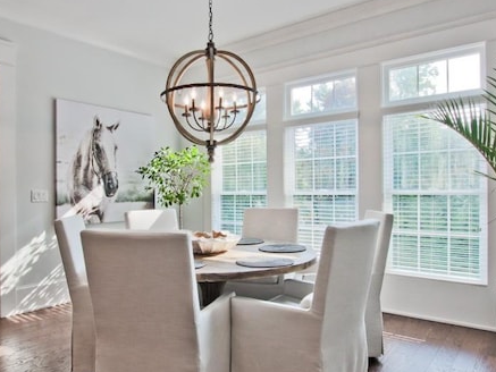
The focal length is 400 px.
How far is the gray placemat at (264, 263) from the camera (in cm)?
218.0
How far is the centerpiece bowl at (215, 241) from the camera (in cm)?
251.5
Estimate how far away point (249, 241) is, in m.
3.109
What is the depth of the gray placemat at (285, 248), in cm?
268.9
